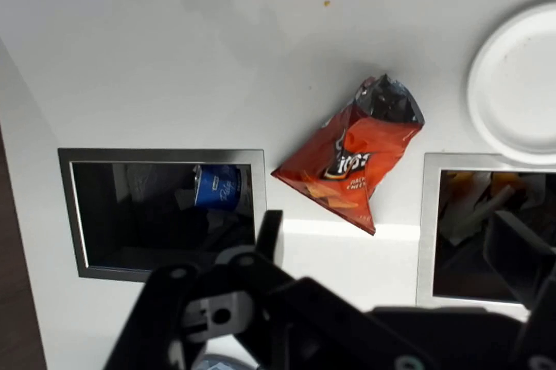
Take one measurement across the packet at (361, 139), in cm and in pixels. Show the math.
Real size ≈ 14.9 cm
Opposite edges: (321, 205), (397, 82)
Size in the image = sqrt((397 - 321)^2 + (205 - 82)^2) = 145 px
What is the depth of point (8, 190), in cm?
53.5
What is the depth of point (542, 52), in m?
0.362
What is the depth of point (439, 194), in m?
0.416
